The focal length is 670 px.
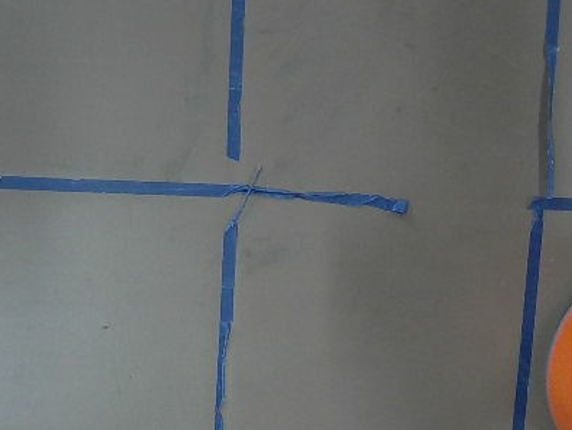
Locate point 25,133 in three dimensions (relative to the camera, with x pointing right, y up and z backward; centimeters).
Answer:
(-19.6, 6.1, -49.2)

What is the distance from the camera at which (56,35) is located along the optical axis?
1.604 feet

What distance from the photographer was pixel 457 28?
0.517m

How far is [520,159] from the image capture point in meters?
0.531

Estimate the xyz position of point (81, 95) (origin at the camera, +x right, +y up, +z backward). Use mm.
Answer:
(-153, 89, -494)

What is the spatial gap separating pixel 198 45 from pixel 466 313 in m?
0.294

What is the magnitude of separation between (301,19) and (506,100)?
0.169 m

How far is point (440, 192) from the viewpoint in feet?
1.728

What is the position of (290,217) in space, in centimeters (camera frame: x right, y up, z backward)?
(0.3, -0.2, -51.7)

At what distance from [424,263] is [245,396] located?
17.4 cm

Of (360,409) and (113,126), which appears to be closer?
(113,126)

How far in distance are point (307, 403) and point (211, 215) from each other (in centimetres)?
16.7

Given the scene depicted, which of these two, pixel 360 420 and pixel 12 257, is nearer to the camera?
pixel 12 257

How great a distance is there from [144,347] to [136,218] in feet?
0.329

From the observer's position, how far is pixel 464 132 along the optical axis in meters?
0.525

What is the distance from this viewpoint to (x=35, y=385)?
0.508 m

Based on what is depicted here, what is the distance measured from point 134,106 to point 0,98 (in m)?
0.100

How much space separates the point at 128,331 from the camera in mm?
512

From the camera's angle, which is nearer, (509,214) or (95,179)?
(95,179)

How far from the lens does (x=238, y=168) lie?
510 millimetres

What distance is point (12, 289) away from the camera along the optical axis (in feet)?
1.642
